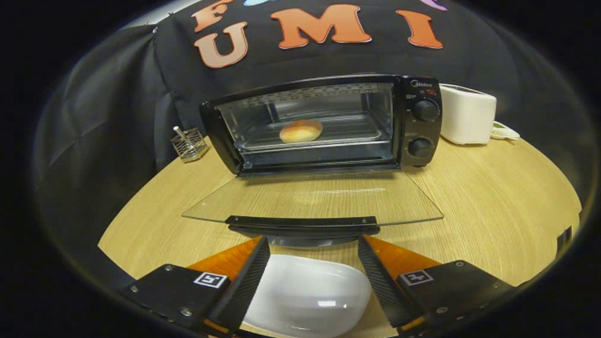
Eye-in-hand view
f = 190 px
camera-to-surface at column 432, row 117 distance: 21 centimeters
farther from lens, the round golden bun at column 301, row 131 or the surface at column 431, row 101: the round golden bun at column 301, row 131
range to the white boxy appliance at column 468, row 114: 27 centimeters
the surface at column 245, row 104 z-depth: 30 centimeters
